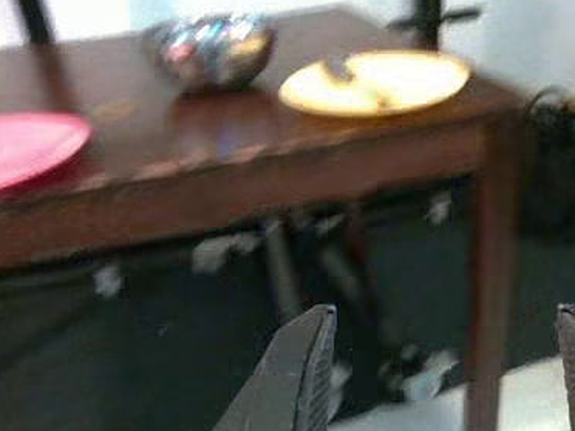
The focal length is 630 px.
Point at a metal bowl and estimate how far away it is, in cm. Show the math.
Location: (210, 51)
Edge pixels: (148, 55), (271, 49)
Size in pixels = √((271 - 148)² + (55 - 49)²) = 123 px
Real size ≈ 14.3 cm
Distance from the camera = focal length × real size / size in pixels = 630 × 14.3 / 123 = 73.2 cm
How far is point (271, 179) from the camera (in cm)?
58.3
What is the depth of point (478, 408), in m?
0.855
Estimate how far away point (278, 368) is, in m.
0.086
